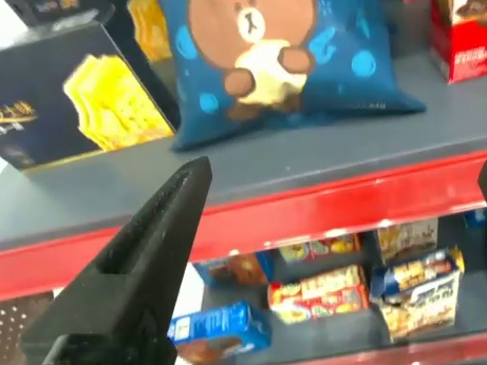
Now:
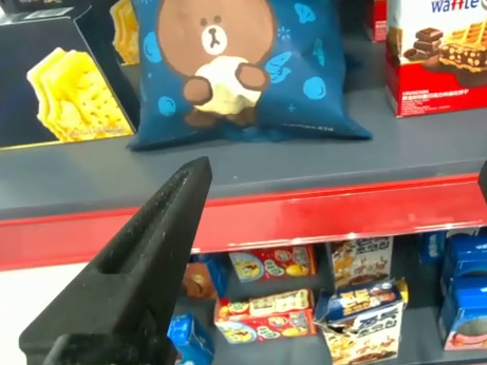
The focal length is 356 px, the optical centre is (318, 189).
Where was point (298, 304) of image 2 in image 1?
[349, 282]
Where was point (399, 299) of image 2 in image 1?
[455, 269]
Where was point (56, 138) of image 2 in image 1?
[99, 148]
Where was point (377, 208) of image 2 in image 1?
[443, 186]
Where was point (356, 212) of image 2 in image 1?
[420, 193]
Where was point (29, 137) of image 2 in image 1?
[73, 150]
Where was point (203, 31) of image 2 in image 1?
[238, 16]
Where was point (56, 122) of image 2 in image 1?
[97, 132]
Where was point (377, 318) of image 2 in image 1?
[434, 290]
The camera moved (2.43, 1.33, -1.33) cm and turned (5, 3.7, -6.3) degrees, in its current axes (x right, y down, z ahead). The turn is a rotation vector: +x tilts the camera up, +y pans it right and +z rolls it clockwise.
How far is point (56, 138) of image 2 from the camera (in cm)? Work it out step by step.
Same point in image 1: (99, 148)
Lens distortion: small
Corrected for the turn = (99, 148) rotated by (-5, -3.7, 6.3) degrees = (73, 152)
Parallax in x = 73 − 56 = 17 px
Pixels from centre = 73 − 318 = -245 px
Depth = (focal length × move right − pixels from centre × move ahead) / parallax = (356 × 2.43 − (-245) × (-1.33)) / 17 = (865.08 − 325.85) / 17 = 539.23 / 17 = 31.7 cm
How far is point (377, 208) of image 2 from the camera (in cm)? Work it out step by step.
Same point in image 1: (443, 186)
Lens distortion: small
Corrected for the turn = (443, 186) rotated by (-5, -3.7, 6.3) degrees = (416, 229)
Parallax in x = 416 − 377 = 39 px
Pixels from centre = 416 − 318 = 98 px
Depth = (focal length × move right − pixels from centre × move ahead) / parallax = (356 × 2.43 − 98 × (-1.33)) / 39 = (865.08 − (-130.34)) / 39 = 995.42 / 39 = 25.5 cm
